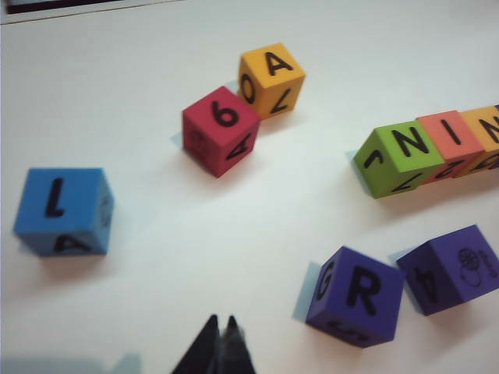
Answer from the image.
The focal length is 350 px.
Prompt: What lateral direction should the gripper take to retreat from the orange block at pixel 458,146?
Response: Left.

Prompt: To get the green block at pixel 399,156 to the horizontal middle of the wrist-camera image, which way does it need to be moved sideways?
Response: Left.

